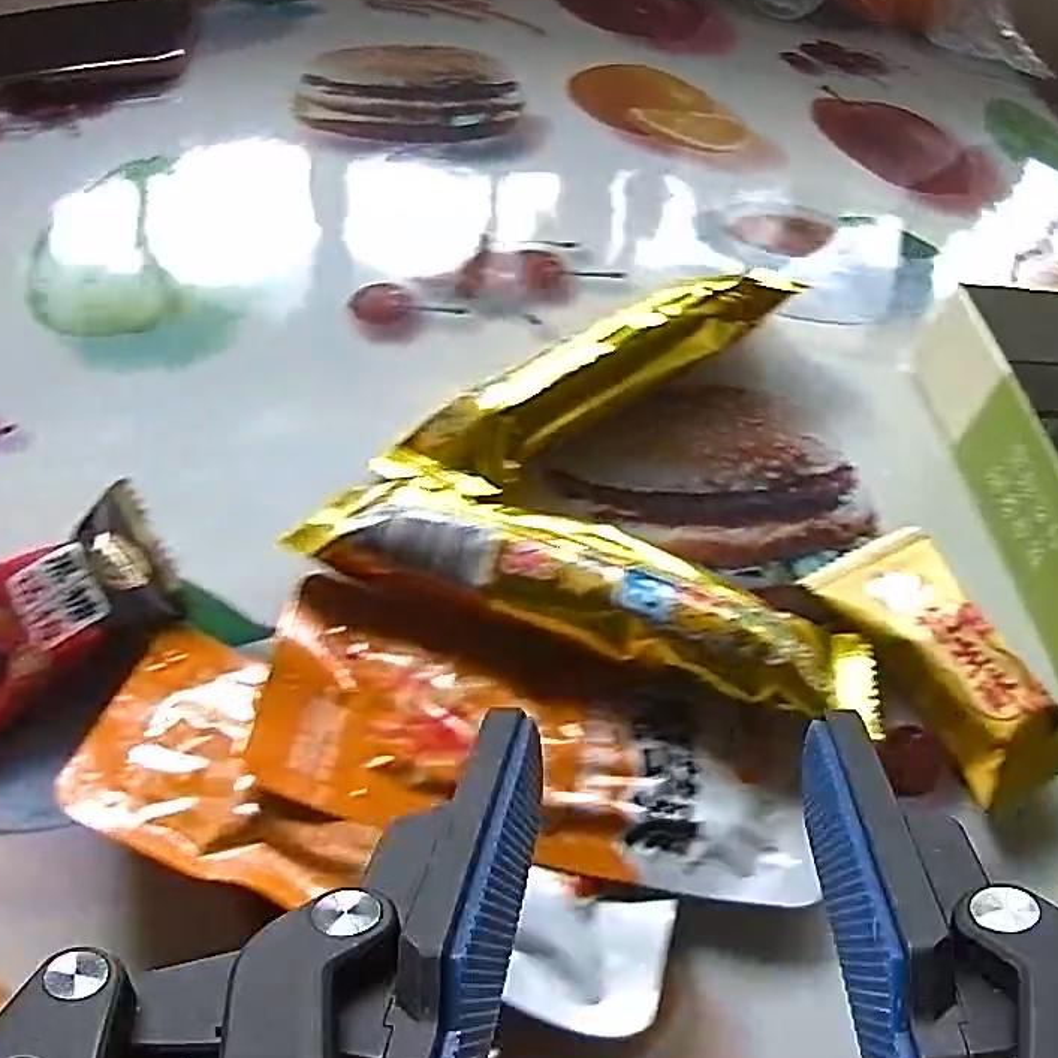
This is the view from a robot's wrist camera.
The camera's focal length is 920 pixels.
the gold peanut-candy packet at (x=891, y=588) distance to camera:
22.6 cm
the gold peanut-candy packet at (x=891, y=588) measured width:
2.8 cm
